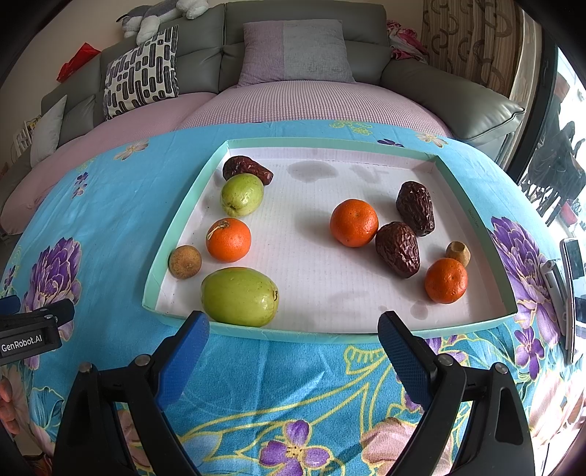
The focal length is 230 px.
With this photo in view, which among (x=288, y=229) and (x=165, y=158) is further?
(x=165, y=158)

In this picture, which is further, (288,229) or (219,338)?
(288,229)

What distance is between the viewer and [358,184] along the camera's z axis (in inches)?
9.40

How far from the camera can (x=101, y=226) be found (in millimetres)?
216

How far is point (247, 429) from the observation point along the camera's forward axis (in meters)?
0.10

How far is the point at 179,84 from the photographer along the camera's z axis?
0.67 m

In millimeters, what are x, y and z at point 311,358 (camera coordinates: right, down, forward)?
(12, 69, 135)

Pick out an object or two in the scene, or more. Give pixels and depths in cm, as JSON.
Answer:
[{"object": "big green fruit", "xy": [240, 297], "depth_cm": 12.4}]

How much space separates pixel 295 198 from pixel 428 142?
322 mm

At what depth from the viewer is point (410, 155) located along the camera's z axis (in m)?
0.25

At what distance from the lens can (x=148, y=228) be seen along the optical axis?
208mm

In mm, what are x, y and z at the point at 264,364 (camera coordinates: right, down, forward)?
(-18, 73, 132)

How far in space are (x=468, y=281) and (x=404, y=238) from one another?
88mm

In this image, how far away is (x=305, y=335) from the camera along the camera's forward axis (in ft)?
0.38

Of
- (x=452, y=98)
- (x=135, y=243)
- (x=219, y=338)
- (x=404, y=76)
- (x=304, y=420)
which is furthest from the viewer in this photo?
(x=404, y=76)

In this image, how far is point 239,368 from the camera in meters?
0.13

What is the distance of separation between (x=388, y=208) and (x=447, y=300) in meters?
0.12

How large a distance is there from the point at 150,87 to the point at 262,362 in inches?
39.36
